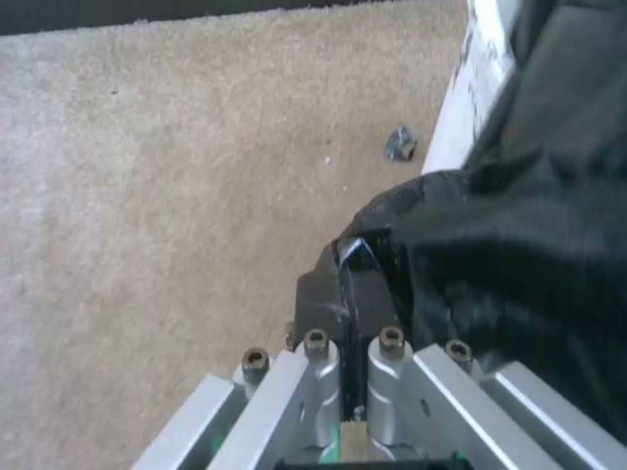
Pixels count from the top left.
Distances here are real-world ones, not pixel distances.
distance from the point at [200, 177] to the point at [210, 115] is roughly 3.1 inches
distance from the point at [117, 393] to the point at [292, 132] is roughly 12.7 inches
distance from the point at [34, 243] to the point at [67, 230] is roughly 1.5 inches
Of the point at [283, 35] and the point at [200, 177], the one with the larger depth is the point at [283, 35].
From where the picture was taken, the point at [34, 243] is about 15.8 inches away.
